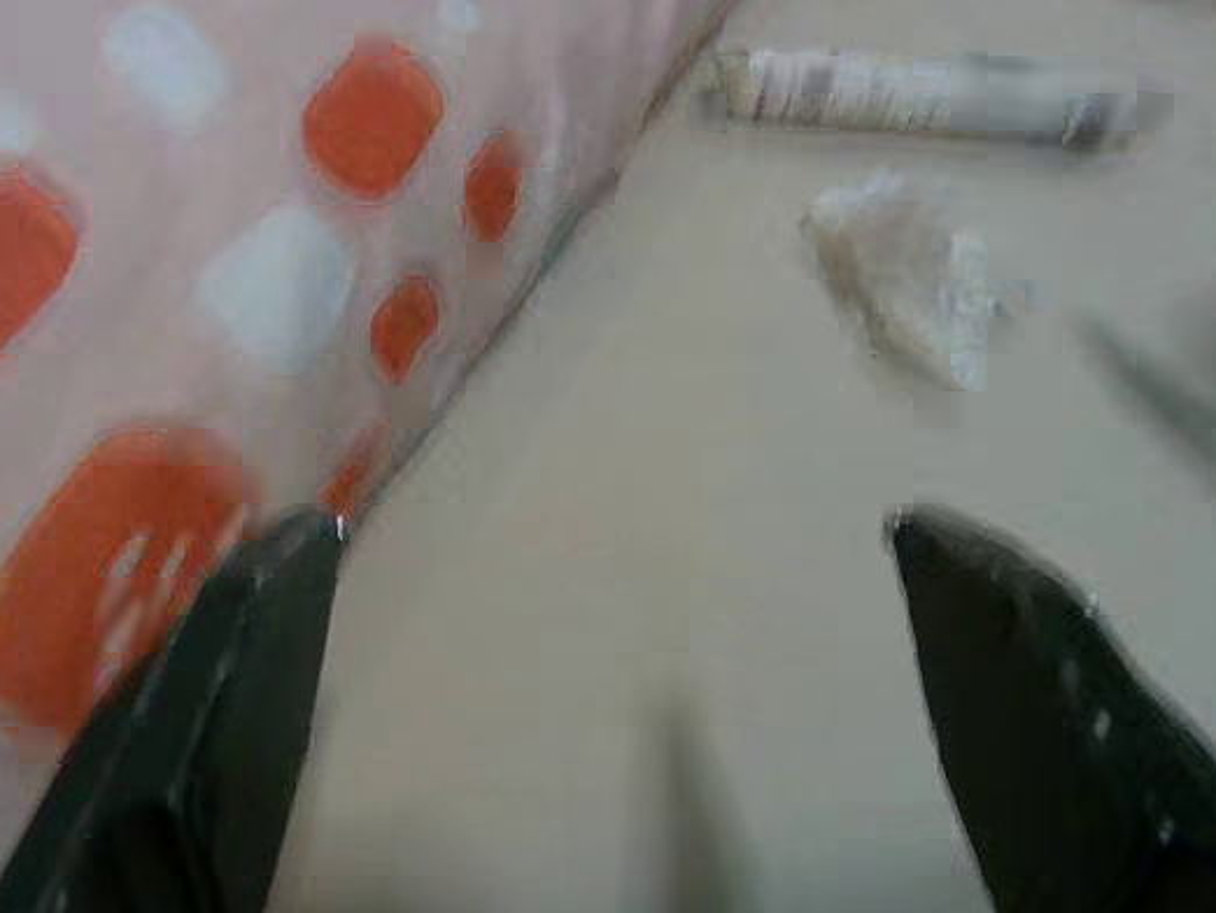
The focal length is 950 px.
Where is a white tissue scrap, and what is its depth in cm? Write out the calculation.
Position in the image: (900, 269)
Edges: (816, 203), (987, 340)
Size in the image = √((987 - 816)² + (340 - 203)²) = 219 px
Real size ≈ 6.4 cm
Depth = focal length × real size / size in the image = 950 × 6.4 / 219 = 27.8 cm
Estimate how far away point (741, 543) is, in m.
0.207
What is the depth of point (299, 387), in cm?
16.1
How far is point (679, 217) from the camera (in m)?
0.277
